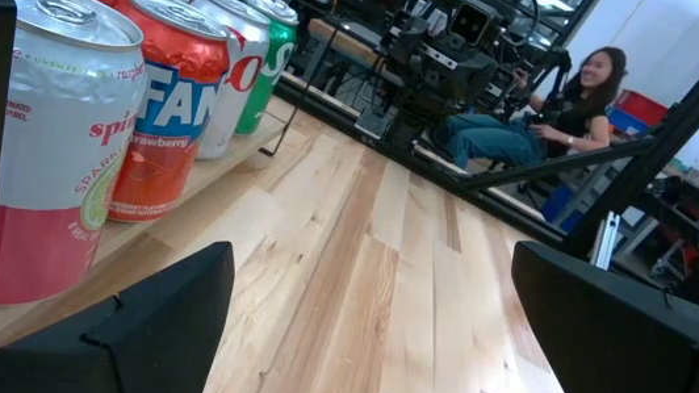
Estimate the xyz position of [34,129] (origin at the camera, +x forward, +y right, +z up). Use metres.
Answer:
(0.144, -0.111, 0.024)

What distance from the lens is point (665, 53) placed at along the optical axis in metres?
3.741

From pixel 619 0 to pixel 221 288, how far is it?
4.809 m

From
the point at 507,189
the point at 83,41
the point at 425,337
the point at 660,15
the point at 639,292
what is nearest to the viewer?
the point at 639,292

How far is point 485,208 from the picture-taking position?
80.6 cm

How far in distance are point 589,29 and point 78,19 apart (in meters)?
4.682

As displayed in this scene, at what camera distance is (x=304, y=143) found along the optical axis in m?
0.666

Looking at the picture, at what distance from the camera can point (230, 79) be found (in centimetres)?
32.3

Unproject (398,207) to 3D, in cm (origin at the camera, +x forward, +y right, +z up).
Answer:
(63.4, 7.2, -1.5)

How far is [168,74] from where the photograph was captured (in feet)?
0.713

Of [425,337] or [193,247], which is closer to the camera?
[193,247]

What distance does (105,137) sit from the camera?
0.544ft

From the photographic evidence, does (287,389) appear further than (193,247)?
No

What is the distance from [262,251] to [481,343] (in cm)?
24.3

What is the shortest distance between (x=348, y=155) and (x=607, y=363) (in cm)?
65.1

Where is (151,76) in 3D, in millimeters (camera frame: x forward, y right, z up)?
(215, -102, 62)

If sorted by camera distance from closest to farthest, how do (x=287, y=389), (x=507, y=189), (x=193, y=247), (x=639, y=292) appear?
1. (x=639, y=292)
2. (x=287, y=389)
3. (x=193, y=247)
4. (x=507, y=189)

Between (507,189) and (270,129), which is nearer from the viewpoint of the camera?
(270,129)

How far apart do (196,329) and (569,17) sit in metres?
4.823

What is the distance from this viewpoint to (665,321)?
67 mm

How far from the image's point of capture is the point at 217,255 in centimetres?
9.5

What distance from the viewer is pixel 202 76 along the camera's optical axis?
0.231 meters

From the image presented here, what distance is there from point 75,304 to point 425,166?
2.035ft
